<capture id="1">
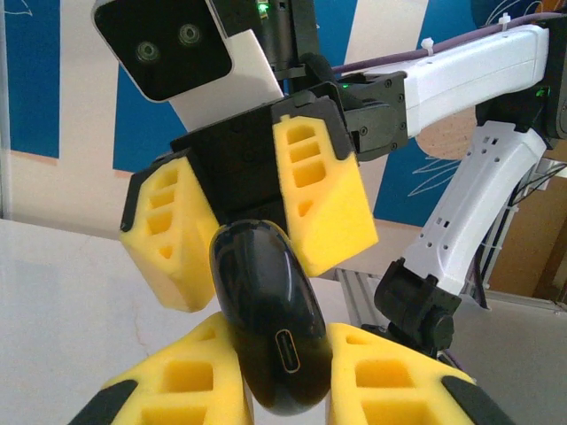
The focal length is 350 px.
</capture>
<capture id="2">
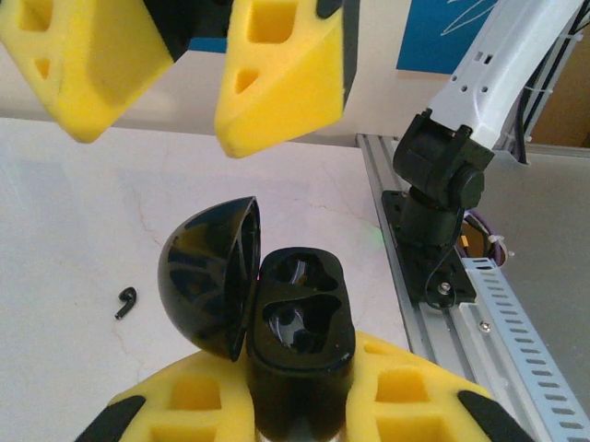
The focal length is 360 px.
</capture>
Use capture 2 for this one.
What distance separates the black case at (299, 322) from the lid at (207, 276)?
0.9 inches
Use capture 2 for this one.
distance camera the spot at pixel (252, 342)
2.6 inches
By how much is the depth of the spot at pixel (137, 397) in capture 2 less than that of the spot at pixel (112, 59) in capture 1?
23.3 inches
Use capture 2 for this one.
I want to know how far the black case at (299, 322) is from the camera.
3.0 inches
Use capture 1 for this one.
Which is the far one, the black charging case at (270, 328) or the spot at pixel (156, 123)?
The spot at pixel (156, 123)
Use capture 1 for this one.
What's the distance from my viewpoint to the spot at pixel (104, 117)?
26.8 inches
